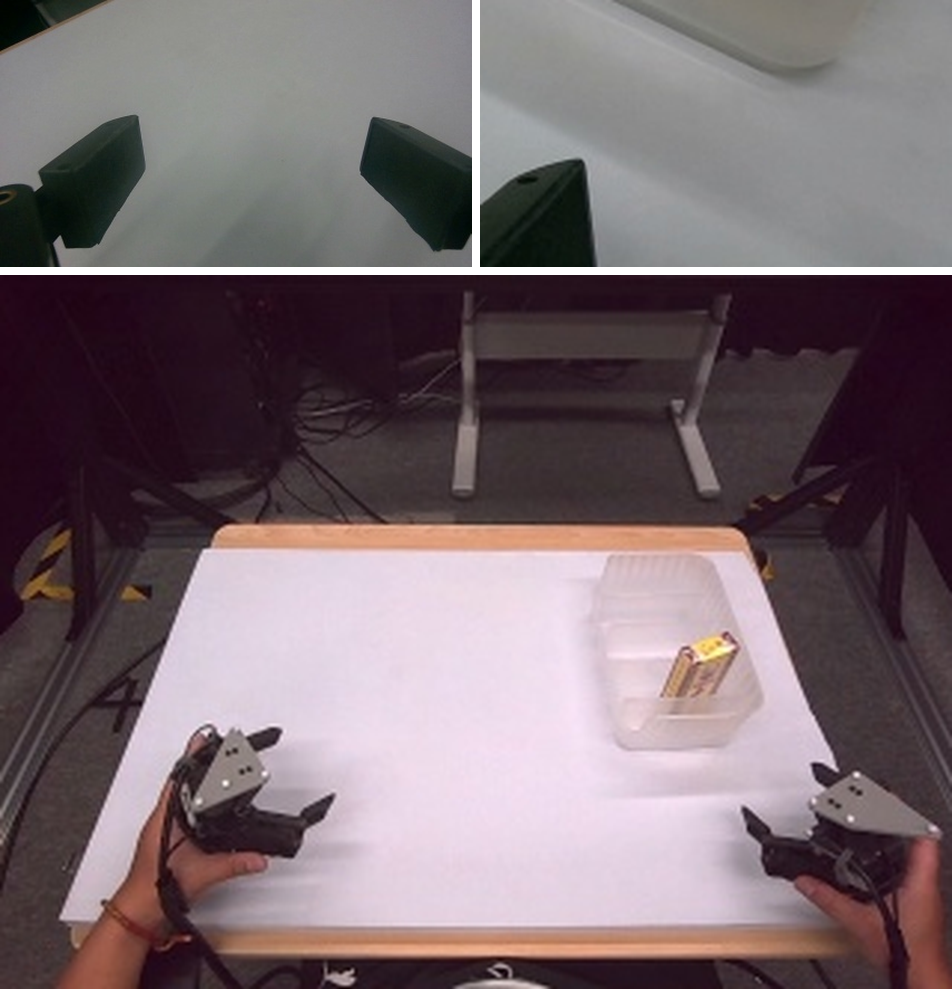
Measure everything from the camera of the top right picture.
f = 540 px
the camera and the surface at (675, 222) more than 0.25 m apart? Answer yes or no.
no
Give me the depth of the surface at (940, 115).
18.9 cm
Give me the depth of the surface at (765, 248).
14.3 cm
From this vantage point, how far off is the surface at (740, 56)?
18.5 cm
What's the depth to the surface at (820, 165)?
16.4 cm
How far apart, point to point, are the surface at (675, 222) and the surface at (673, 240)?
0.5 cm
